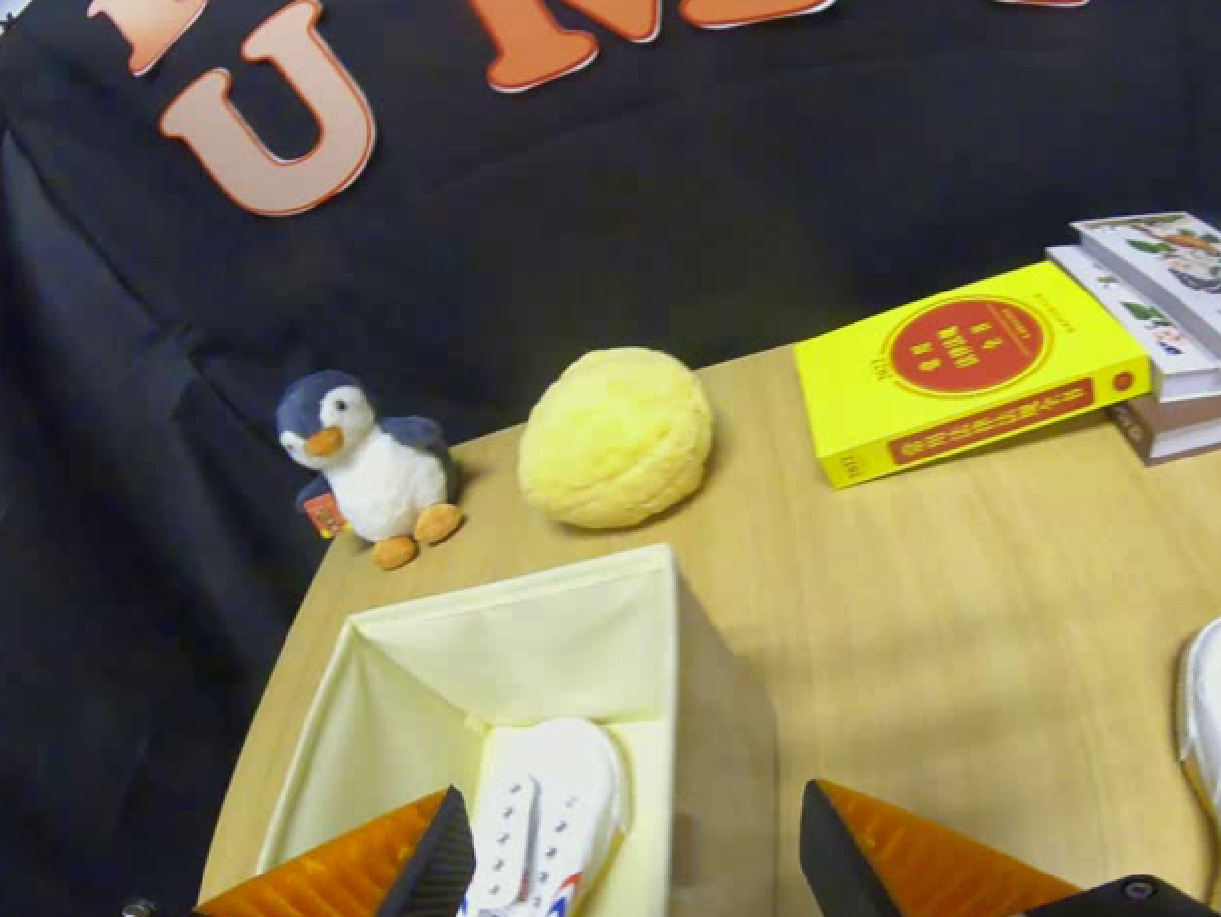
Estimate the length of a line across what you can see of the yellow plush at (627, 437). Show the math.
Real size: about 14.4 cm
Opposite edges: (522, 437), (712, 437)
Size in pixels = 712 - 522 = 190 px
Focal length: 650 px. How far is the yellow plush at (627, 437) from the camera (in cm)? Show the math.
Depth = focal length * real size / size in pixels = 650 * 14.4 / 190 = 49.3 cm
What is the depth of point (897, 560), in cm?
40.1
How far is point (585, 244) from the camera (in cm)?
66.2
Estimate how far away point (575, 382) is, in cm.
49.1
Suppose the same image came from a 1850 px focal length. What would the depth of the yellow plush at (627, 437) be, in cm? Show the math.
Depth = focal length * real size / size in pixels = 1850 * 14.4 / 190 = 140.2 cm
